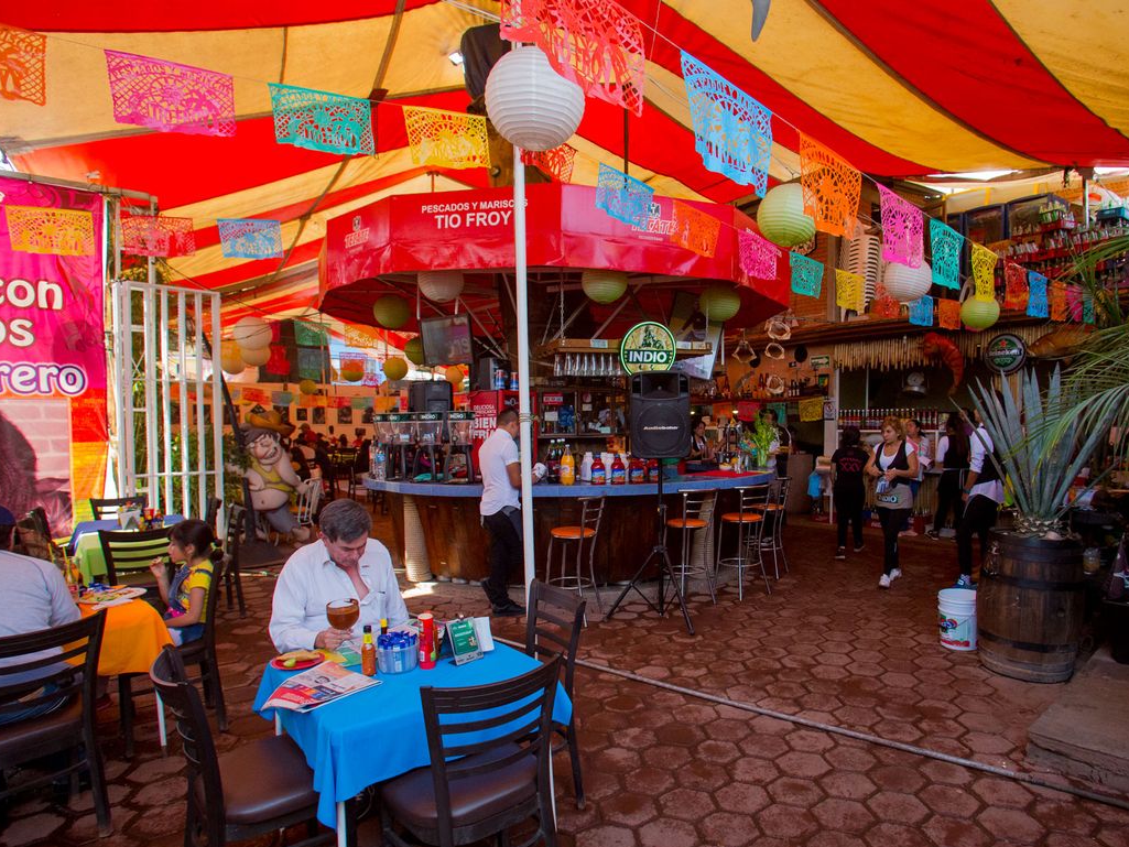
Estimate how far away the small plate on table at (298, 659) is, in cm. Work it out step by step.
Edges: (269, 662), (325, 657)
Actual size ≈ 21.9 cm
Size in pixels = √((325 - 269)² + (662 - 657)²) = 56 px
Focal length ≈ 660 px
Distance from the camera = focal length · actual size / size in pixels = 660 · 21.9 / 56 = 258.1 cm
